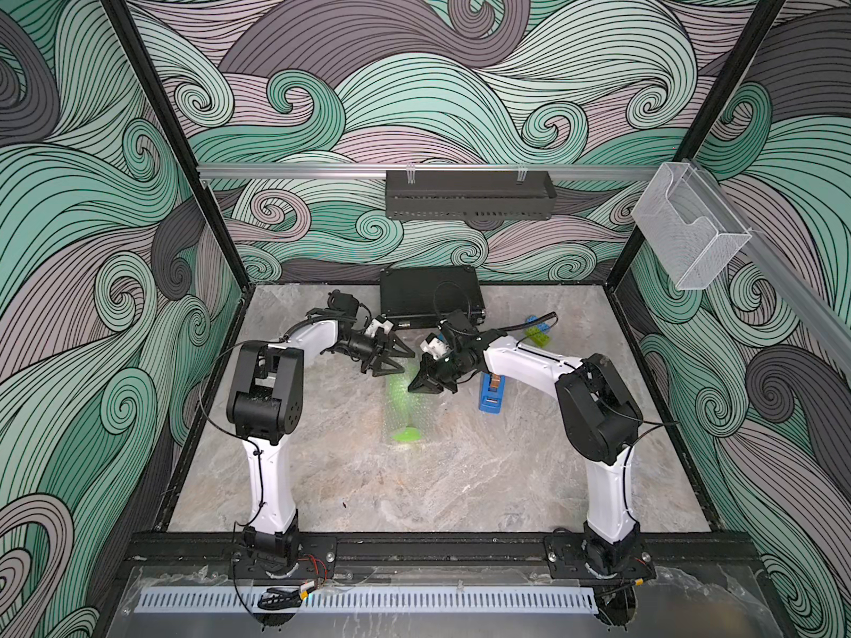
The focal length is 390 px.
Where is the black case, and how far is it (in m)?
(432, 302), 0.818 m
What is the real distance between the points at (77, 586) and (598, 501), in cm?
87.5
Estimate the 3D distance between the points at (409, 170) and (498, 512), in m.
0.802
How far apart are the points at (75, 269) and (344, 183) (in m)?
0.607
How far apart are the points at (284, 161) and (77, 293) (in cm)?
53.6
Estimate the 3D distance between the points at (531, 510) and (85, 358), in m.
0.895
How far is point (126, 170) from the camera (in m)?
0.770
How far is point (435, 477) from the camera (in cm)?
85.4
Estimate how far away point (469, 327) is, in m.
0.794
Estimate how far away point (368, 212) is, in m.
1.091
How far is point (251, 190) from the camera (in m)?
1.039
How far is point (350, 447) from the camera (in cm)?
89.7
